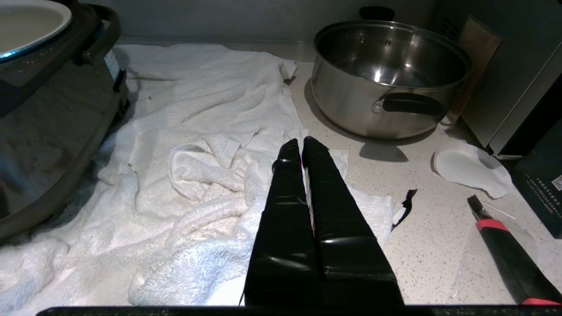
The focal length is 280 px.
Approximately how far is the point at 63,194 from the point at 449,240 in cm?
47.4

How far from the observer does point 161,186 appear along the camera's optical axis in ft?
1.238

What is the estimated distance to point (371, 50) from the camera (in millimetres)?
573

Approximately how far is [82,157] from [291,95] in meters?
0.365

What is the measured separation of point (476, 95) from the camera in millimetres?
468

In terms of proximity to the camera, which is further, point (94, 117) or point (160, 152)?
point (160, 152)

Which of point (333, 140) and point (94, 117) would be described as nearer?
point (94, 117)

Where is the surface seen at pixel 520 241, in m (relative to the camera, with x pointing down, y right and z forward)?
(0.099, 0.295, 0.356)

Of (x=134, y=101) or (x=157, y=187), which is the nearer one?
(x=157, y=187)

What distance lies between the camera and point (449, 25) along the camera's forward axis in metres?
0.545

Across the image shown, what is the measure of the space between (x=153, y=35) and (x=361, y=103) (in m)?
0.521

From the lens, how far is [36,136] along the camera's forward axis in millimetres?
287

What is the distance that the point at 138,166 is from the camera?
405 millimetres

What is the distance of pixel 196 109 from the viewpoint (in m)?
0.498

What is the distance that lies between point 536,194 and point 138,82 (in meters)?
0.696

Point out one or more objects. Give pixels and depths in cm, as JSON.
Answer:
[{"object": "red-and-black cutter", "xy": [505, 245], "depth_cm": 34.5}, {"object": "white towel", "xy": [198, 175], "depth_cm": 38.3}]

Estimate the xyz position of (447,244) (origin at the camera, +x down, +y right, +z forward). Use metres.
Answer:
(0.104, 0.204, 0.356)

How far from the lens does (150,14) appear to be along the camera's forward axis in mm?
626
